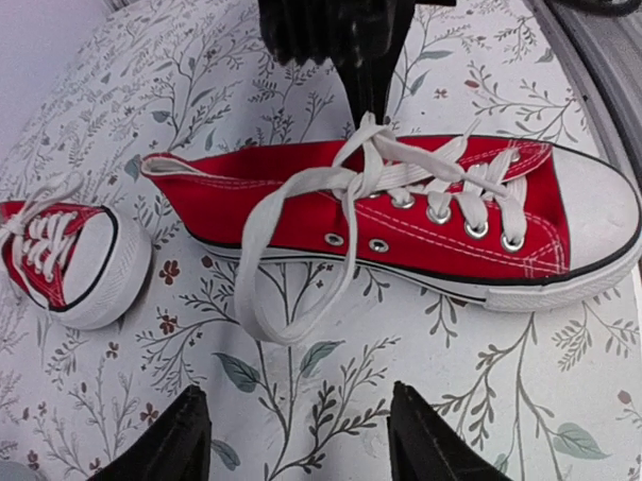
[request] Does reaching the red shoe at <522, 225> mean moving the hand left or right?
[reply] right
[request] Along the gripper's pointing direction, would the red shoe at <522, 225> lie beyond a 100 millimeters advance? (yes/no)
[reply] No
